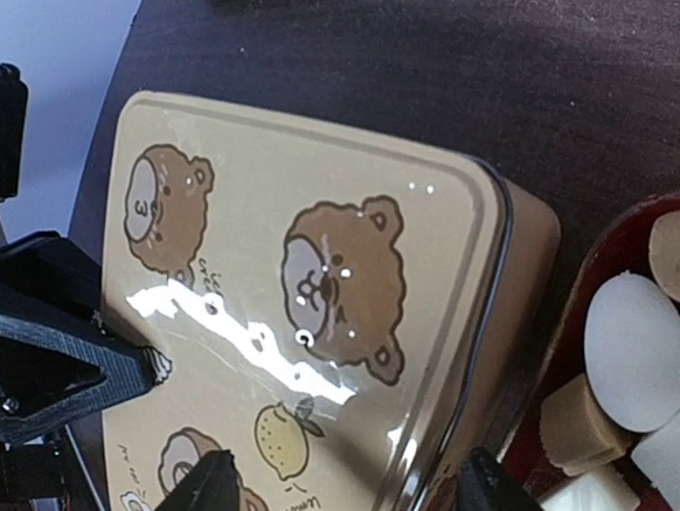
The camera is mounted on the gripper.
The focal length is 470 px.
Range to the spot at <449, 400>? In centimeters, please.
About 9.2cm.

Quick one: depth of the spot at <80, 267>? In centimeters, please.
About 16.6cm.

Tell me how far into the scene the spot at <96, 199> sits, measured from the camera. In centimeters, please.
About 42.0cm.

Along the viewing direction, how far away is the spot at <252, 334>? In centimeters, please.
About 11.3cm.

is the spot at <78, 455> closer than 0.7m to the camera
Yep.

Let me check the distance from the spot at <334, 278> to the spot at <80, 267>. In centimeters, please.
About 12.3cm.

